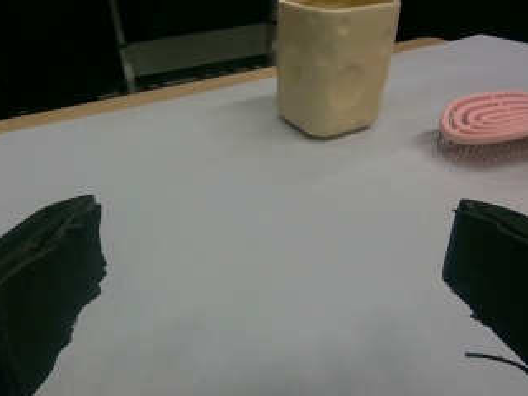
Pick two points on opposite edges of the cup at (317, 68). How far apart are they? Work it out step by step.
Physical size ≈ 9.7 cm
Endpoints: (278, 68), (388, 68)
Apparent size = 388 − 278 = 110 px
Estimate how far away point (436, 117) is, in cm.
36.5
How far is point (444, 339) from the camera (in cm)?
17.3
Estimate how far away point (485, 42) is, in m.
0.567
